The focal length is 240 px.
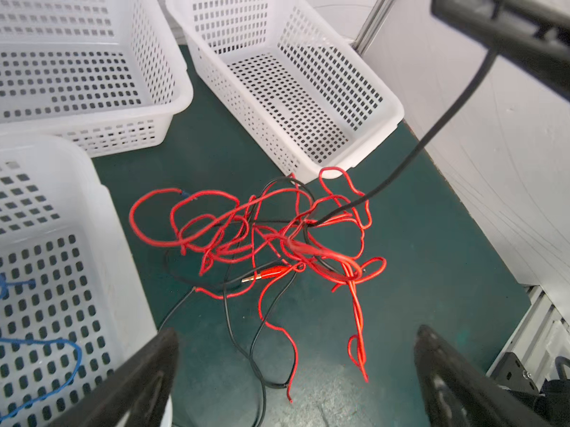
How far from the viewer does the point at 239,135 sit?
16.15 inches

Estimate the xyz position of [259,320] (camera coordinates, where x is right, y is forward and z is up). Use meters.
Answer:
(-0.032, 0.312, -0.127)

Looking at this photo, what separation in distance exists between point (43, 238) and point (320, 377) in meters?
0.35

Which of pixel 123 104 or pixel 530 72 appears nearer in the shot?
pixel 530 72

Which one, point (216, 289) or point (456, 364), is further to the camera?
point (216, 289)

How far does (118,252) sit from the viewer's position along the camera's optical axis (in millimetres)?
199

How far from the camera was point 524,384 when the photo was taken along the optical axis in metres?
0.39

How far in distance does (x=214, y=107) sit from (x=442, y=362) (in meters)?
0.44

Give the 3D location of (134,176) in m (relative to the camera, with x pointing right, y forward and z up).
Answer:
(-0.200, 0.328, 0.047)

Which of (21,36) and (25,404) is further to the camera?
(21,36)

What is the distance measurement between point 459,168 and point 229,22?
0.59m

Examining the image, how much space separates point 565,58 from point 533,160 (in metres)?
0.58

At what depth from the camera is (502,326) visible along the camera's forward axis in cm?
43.4

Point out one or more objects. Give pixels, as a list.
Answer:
- cables (272, 237)

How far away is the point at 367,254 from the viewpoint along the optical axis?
40.1 cm

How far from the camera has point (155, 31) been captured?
308 mm

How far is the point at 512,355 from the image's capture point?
406 mm

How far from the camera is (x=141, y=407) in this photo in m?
0.08
